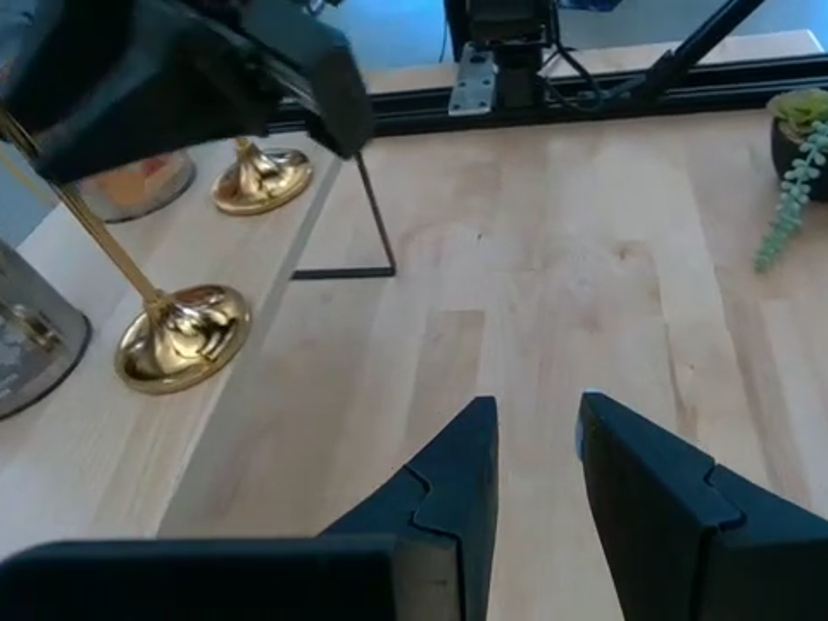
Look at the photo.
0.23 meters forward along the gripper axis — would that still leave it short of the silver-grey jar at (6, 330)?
No
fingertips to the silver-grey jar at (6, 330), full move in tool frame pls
0.225 meters to the left, then 0.036 meters down, then 0.135 meters forward
